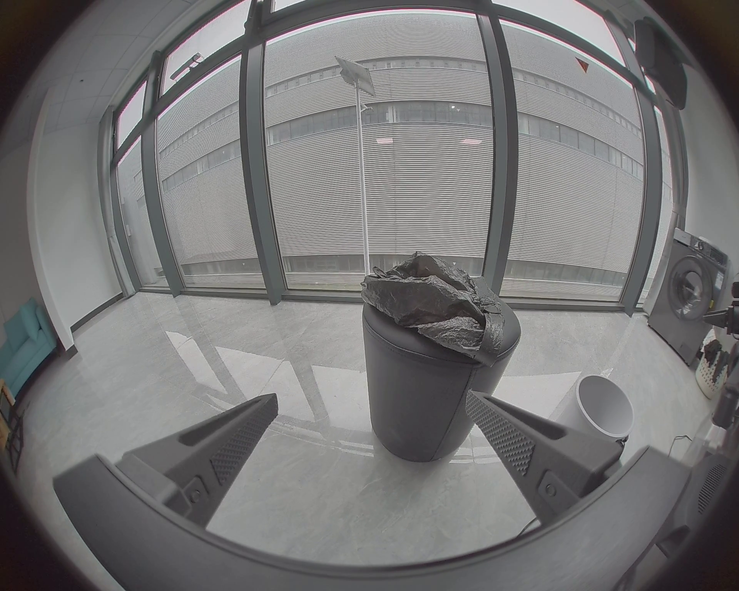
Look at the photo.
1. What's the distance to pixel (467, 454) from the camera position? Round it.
The z-distance from the camera to pixel (467, 454) is 46 cm.
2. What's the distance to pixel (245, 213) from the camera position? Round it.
The z-distance from the camera to pixel (245, 213) is 119 cm.
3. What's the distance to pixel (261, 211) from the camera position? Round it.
The z-distance from the camera to pixel (261, 211) is 109 cm.
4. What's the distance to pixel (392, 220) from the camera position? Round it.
The z-distance from the camera to pixel (392, 220) is 108 cm.
